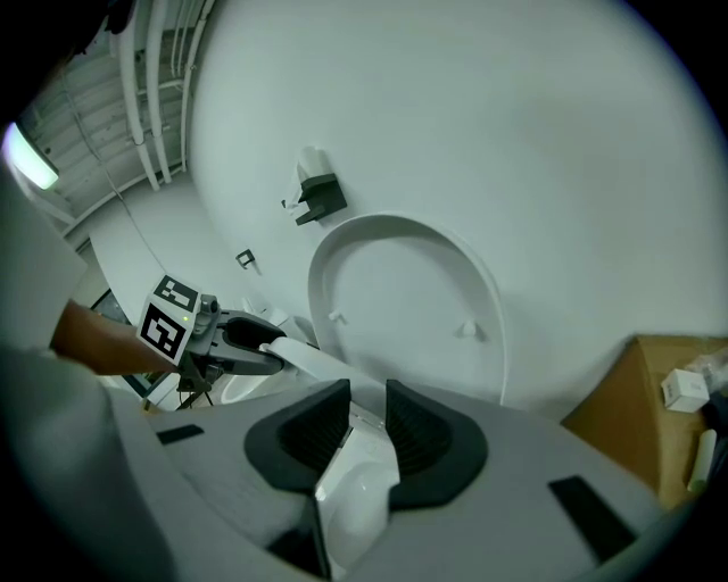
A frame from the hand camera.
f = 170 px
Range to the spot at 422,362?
0.289 m

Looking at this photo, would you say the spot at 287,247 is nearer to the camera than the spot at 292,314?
yes

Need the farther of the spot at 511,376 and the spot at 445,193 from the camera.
the spot at 511,376

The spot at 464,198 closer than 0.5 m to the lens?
yes

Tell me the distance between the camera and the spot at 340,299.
0.343 m

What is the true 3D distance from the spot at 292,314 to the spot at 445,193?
1.335 m

